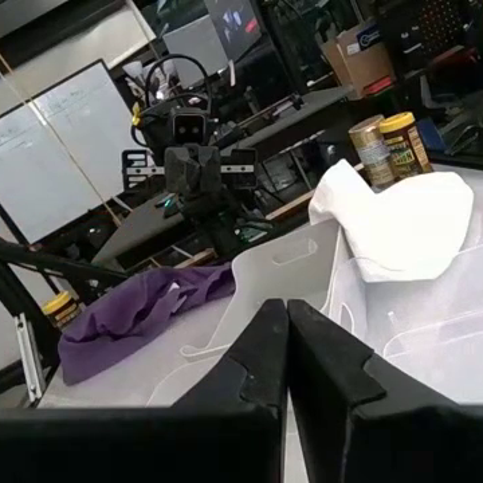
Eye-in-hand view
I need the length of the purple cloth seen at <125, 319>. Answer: 0.265 metres end to end.
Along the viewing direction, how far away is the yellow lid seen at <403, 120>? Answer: Its depth is about 0.626 metres.
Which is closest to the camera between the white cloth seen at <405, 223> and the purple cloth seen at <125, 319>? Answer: It looks like the white cloth is nearer.
